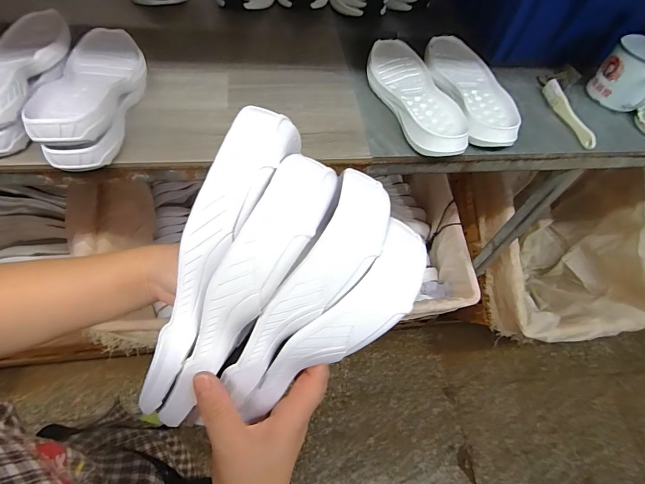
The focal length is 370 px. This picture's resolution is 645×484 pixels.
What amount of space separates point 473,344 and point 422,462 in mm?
448

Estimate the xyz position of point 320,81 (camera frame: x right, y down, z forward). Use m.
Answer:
(-0.004, -0.280, 0.655)

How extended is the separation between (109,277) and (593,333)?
1.111 metres

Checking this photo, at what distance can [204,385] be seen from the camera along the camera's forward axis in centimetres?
24.6

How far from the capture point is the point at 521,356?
4.533ft

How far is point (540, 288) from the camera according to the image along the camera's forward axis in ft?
3.951

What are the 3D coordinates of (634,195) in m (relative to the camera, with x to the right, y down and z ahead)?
(0.877, -0.130, 1.050)

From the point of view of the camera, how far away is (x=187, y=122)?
568 millimetres

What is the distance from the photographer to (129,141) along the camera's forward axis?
531 mm

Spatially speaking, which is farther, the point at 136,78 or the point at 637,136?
the point at 637,136

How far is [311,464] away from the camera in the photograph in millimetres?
1155

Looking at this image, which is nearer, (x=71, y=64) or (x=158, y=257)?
(x=158, y=257)

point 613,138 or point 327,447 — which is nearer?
point 613,138

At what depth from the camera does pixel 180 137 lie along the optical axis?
1.786ft

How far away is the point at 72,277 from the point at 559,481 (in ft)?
4.891

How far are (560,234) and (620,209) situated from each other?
24.7 centimetres

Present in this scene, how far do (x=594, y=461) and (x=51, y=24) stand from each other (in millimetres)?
1816

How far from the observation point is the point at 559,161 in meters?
0.629

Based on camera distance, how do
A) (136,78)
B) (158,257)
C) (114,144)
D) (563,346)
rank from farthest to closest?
(563,346) → (136,78) → (114,144) → (158,257)

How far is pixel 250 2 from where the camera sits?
2.349ft

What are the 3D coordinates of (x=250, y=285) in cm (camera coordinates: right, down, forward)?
(-4.1, 2.5, 21.6)

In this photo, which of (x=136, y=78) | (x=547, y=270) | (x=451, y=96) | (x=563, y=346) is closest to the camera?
(x=136, y=78)

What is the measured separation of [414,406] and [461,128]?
102.6cm
